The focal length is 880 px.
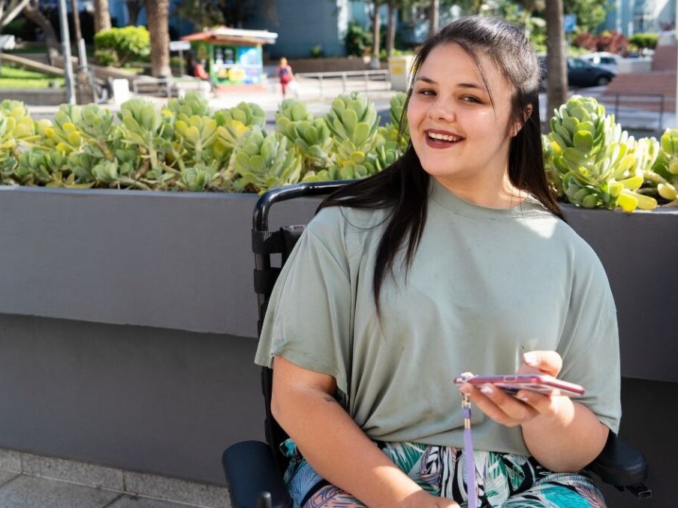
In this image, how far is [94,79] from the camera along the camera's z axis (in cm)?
2893

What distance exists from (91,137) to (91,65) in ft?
109

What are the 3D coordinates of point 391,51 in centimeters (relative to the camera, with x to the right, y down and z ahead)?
(278, -1073, 4630)

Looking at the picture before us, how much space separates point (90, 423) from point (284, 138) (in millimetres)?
1380

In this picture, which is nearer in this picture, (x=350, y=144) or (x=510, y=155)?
(x=510, y=155)

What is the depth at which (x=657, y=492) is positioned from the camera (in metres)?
2.61

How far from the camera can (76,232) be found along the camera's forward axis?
2.96 m

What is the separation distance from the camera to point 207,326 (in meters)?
2.86

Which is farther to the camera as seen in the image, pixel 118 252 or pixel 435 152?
pixel 118 252

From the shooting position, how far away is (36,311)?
309cm

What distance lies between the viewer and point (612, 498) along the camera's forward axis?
8.97ft

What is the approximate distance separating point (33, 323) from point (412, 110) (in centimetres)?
202

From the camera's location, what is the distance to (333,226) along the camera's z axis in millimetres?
1844

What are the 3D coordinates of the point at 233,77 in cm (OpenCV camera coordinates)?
(-397, -662, 3284)

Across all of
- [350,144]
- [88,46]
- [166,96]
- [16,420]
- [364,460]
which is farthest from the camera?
[88,46]

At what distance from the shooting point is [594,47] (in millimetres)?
59264

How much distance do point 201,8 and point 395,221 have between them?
46.7 meters

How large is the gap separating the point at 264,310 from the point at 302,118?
1.11 m

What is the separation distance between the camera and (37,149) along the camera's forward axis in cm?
336

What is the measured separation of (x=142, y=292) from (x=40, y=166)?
712 mm

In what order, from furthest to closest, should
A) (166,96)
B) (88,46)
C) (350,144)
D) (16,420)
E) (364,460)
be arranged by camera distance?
(88,46), (166,96), (16,420), (350,144), (364,460)

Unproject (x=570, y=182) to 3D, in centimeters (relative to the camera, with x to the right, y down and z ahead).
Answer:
(64, -20, 241)

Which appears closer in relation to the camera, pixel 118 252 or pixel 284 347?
pixel 284 347
